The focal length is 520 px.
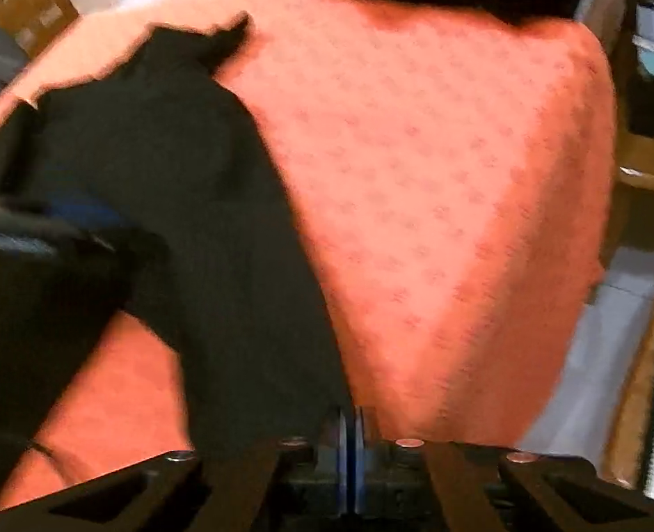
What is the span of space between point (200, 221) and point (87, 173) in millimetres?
168

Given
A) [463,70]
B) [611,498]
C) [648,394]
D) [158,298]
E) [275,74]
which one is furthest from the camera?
[648,394]

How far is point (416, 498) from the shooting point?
8.6 centimetres

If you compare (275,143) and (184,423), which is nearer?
(184,423)

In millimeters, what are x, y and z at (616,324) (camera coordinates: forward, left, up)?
(998, -628, -121)

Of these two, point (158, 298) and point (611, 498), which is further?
point (158, 298)

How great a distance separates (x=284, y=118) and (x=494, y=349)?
23.4 centimetres

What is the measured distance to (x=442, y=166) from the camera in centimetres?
31.7

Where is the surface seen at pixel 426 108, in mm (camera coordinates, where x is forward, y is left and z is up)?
(353, -70, 113)

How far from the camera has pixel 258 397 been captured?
0.787 ft

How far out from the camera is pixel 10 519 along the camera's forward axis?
58mm

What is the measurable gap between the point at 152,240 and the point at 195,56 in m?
0.22

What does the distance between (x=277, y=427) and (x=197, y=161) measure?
0.719ft

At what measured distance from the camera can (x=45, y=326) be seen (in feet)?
1.09

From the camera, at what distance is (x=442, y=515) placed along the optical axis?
0.07 metres

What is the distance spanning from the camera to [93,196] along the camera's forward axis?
1.319 ft

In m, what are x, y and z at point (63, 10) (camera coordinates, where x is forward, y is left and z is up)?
(0.884, 0.549, 0.534)

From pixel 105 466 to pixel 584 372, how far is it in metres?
0.97

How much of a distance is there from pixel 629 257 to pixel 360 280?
3.393ft

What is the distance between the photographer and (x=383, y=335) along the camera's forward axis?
0.875ft

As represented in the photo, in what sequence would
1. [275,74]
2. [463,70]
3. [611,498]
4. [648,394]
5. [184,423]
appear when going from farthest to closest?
1. [648,394]
2. [275,74]
3. [463,70]
4. [184,423]
5. [611,498]

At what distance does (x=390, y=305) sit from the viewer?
27.5 cm

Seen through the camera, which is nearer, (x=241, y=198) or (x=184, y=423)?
(x=184, y=423)
